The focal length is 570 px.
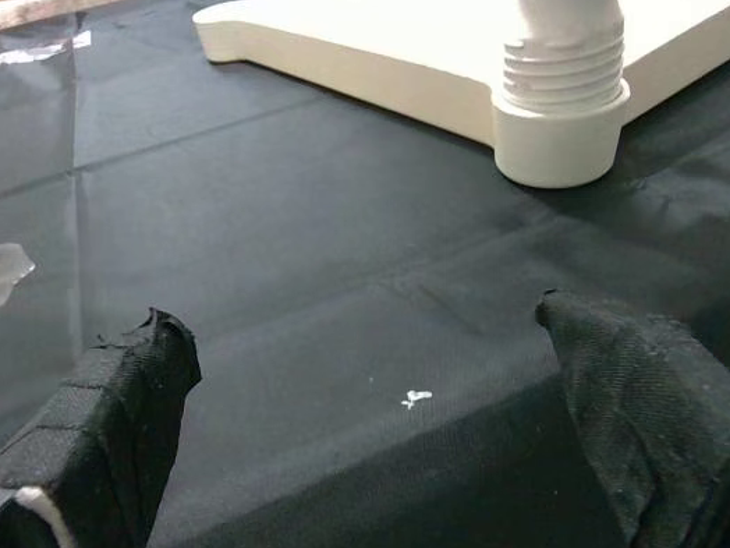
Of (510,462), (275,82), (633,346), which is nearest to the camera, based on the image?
(633,346)

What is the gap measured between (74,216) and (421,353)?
207mm

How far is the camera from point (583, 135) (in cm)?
22.8

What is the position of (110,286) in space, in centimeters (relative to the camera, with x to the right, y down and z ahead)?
(-10.7, 0.5, 23.5)

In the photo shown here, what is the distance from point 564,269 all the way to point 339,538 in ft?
0.379

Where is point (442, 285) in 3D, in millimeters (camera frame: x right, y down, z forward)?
(27, 4, 205)

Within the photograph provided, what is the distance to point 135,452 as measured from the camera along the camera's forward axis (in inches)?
2.97

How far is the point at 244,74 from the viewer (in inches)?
17.17

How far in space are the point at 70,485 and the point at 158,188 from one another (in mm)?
262

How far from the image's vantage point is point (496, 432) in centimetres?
15.9

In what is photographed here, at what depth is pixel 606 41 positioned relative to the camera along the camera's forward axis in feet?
0.719

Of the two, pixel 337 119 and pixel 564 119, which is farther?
pixel 337 119

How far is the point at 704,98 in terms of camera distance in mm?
292

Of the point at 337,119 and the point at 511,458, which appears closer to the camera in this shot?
the point at 511,458

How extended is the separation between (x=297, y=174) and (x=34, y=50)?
1.594ft

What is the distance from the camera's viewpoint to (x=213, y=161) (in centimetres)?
31.8

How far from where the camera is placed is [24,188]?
0.324 meters

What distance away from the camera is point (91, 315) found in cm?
22.1

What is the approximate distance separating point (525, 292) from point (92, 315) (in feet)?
0.538

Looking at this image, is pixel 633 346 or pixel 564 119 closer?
pixel 633 346

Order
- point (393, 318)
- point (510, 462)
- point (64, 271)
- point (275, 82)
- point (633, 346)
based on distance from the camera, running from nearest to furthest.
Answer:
1. point (633, 346)
2. point (510, 462)
3. point (393, 318)
4. point (64, 271)
5. point (275, 82)

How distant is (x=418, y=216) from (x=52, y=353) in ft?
0.502

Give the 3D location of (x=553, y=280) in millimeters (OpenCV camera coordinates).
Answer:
(64, 2, 198)
